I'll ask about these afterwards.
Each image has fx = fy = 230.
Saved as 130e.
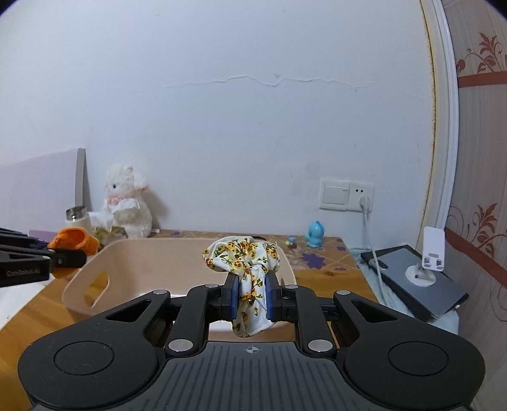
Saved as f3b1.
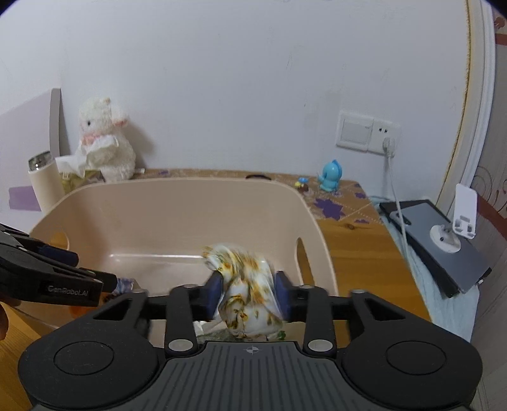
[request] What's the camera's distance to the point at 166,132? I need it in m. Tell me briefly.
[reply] The camera is 0.533 metres from the point at 166,132.
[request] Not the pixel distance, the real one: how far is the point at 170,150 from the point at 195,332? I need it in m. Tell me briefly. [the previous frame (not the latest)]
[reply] Estimated: 0.656 metres.
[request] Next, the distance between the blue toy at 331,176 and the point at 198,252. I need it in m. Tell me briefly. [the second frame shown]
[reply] About 0.327 metres, straight-line.
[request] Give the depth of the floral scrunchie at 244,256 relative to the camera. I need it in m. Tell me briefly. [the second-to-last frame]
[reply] About 0.144 metres from the camera.
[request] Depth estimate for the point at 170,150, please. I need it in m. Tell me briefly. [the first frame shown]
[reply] The camera is 0.634 metres from the point at 170,150.
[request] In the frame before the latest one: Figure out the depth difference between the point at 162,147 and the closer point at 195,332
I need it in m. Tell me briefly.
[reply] Close to 0.568 metres.
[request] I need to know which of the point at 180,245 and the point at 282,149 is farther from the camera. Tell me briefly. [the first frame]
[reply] The point at 282,149 is the farther one.
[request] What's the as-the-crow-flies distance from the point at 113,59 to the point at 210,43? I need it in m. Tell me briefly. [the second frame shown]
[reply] Around 0.256 metres, point to point.
